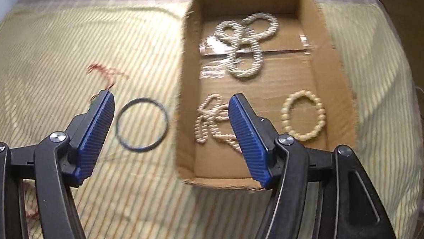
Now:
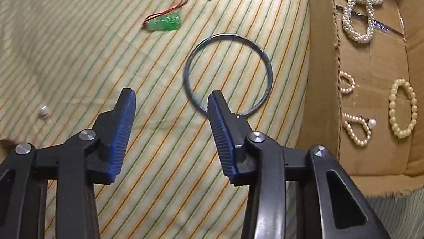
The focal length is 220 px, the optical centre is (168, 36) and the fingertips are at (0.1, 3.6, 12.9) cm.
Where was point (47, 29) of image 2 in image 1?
[38, 113]
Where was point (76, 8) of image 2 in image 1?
[53, 97]
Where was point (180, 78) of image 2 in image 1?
[114, 130]
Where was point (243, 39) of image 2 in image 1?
[148, 100]
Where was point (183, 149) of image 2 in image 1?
[121, 170]
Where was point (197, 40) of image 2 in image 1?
[121, 106]
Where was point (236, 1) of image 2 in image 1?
[145, 74]
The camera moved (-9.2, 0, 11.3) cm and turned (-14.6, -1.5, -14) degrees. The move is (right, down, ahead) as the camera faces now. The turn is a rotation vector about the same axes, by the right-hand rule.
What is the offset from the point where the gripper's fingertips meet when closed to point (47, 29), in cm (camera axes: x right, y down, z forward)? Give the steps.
In image 1: (38, 113)
Lens distortion: too large to triangulate
Depth ≈ 20.6 cm
Right of the camera ≈ -12.7 cm
Down from the camera ≈ -0.8 cm
From the fingertips = (right, down, depth) - fingertips = (-12.7, -0.8, 20.6) - (0.1, 3.6, 12.9) = (-12.8, -4.4, 7.7) cm
Between the fingers? no
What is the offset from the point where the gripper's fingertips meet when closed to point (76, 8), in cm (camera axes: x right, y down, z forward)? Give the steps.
In image 1: (53, 97)
Lens distortion: too large to triangulate
Depth ≈ 21.4 cm
Right of the camera ≈ -9.7 cm
Down from the camera ≈ -2.9 cm
From the fingertips = (right, down, depth) - fingertips = (-9.7, -2.9, 21.4) - (0.1, 3.6, 12.9) = (-9.8, -6.5, 8.5) cm
Between the fingers? no
